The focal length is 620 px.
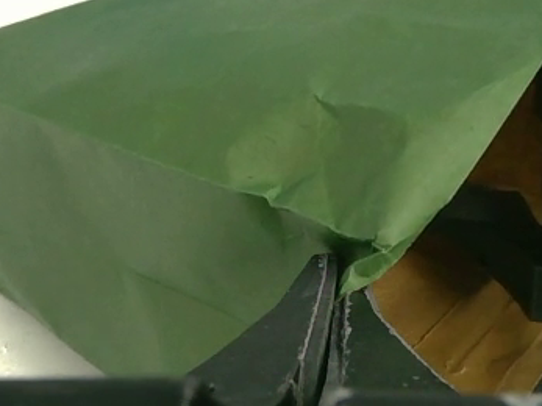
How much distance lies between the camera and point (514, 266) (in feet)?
0.724

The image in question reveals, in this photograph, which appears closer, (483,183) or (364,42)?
(364,42)

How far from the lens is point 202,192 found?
6.36 inches

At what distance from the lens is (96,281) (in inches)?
9.15

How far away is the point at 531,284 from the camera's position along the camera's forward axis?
0.209m

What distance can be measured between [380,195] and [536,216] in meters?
0.135

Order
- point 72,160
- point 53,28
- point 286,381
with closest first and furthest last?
point 286,381 → point 72,160 → point 53,28

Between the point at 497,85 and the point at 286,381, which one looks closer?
the point at 286,381

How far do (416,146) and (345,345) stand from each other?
0.063m

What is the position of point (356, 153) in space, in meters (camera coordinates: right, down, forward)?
(0.021, -0.012, 0.146)

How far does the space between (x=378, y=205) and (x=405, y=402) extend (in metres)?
0.102

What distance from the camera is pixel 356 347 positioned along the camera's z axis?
0.090 metres

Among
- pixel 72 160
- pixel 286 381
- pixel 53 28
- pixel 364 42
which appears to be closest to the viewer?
pixel 286 381

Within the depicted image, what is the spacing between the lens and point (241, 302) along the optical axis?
17.2cm

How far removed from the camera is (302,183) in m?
0.147

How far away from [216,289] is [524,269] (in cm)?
11.3

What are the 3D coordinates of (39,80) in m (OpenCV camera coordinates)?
(-0.080, -0.043, 0.228)

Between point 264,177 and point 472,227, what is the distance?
0.130m

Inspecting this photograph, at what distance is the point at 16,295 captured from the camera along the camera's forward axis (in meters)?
0.299

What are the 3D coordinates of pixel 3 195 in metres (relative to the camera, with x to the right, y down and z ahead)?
(-0.103, -0.003, 0.255)

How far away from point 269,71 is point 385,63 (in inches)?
1.41

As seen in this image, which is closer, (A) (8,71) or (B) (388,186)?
(B) (388,186)

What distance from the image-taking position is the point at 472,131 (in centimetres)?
14.0
